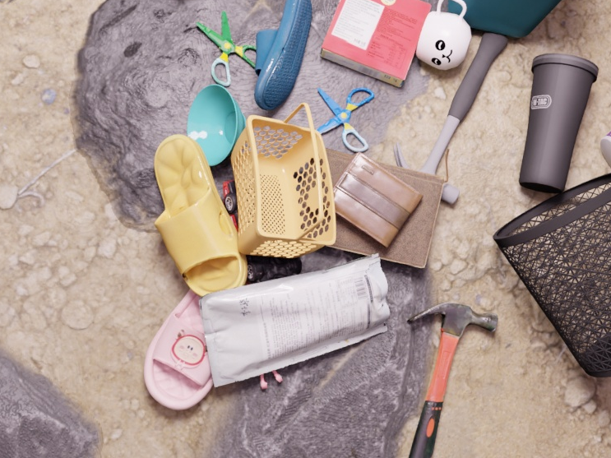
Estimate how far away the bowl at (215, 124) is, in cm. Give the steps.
Edges: (195, 97), (232, 148)
Physical size parallel to the image plane: about 9.5 cm
Size in pixels = sqrt((232 - 195)^2 + (148 - 97)^2) = 63 px
Focal length: about 750 px
Distance from the camera = focal length * physical size / size in pixels = 750 * 9.5 / 63 = 113.1 cm
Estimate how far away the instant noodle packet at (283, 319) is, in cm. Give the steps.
Edges: (205, 342), (386, 299)
Physical size parallel to the image plane: about 26.7 cm
Size in pixels = sqrt((386 - 205)^2 + (342 - 299)^2) = 186 px
Distance from the camera = focal length * physical size / size in pixels = 750 * 26.7 / 186 = 107.7 cm
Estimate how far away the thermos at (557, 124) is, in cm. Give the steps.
Edges: (565, 54), (549, 193)
Physical size parallel to the image plane: about 22.4 cm
Size in pixels = sqrt((565 - 549)^2 + (193 - 54)^2) = 140 px
Distance from the camera = focal length * physical size / size in pixels = 750 * 22.4 / 140 = 120.0 cm
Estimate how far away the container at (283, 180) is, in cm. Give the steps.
Edges: (277, 119), (289, 258)
Physical size parallel to the image plane: about 19.3 cm
Size in pixels = sqrt((289 - 277)^2 + (258 - 119)^2) = 140 px
Distance from the camera = focal length * physical size / size in pixels = 750 * 19.3 / 140 = 103.4 cm
